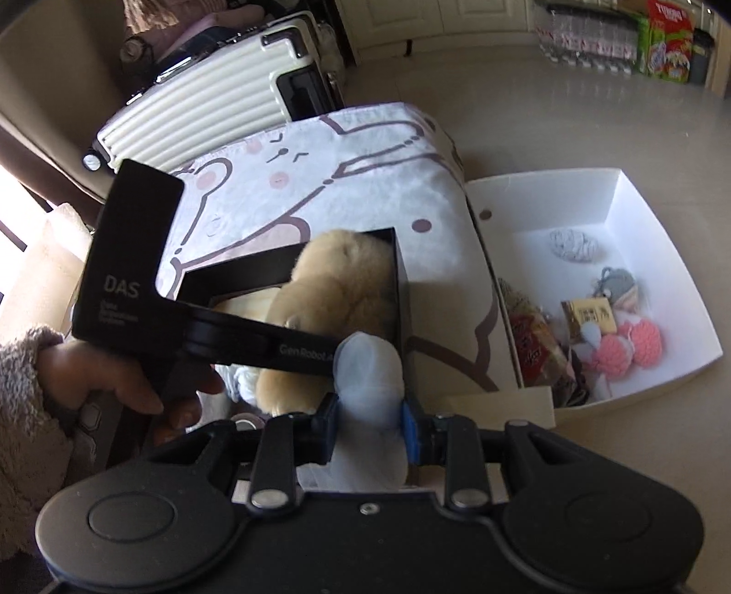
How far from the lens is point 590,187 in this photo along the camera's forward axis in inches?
16.49

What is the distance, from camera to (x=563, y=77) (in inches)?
31.65

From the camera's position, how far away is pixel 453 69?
0.938 metres

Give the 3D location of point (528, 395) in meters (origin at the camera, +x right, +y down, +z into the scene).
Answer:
(0.121, 0.071, 0.224)

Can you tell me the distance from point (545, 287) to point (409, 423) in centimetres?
40.1

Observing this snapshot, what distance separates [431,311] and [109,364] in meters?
0.239

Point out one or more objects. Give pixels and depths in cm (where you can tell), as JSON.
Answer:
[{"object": "cream plush toy", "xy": [329, 292], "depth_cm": 20.5}, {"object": "ribbed cream suitcase", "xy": [205, 108], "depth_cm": 49.5}, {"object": "fuzzy sleeve", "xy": [21, 411]}, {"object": "black box", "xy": [402, 292]}]

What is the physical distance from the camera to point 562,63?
872mm

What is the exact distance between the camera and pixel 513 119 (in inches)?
27.46

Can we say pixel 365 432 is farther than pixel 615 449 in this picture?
No

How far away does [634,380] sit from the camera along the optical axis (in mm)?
319

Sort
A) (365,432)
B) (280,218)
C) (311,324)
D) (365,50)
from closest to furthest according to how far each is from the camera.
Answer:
(365,432) → (311,324) → (280,218) → (365,50)

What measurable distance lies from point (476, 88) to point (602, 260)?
2.259 feet

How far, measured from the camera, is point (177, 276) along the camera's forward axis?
40.2cm

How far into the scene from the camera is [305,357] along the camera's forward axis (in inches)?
5.84

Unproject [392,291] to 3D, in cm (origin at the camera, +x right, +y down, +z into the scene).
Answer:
(1.7, -0.3, 22.1)

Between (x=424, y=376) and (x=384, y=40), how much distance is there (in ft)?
4.379

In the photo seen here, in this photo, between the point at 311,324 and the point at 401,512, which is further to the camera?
the point at 311,324
